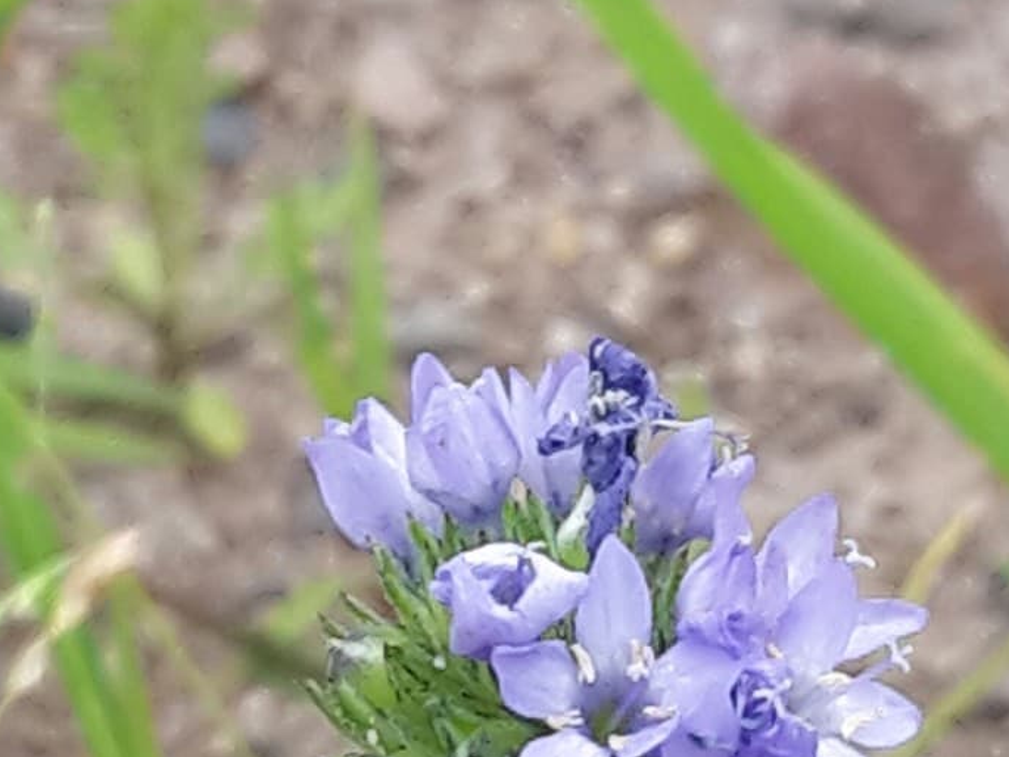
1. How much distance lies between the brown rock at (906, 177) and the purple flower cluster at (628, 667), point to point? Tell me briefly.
Somewhere around 115 millimeters.
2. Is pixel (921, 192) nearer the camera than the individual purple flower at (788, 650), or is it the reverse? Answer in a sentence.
The individual purple flower at (788, 650) is the nearer one.
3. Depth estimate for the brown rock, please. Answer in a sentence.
I'd say 237 millimeters.
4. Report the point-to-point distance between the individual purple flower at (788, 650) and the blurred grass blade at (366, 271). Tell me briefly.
Just about 76 millimeters.
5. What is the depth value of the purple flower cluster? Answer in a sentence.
The purple flower cluster sits about 129 millimeters away.
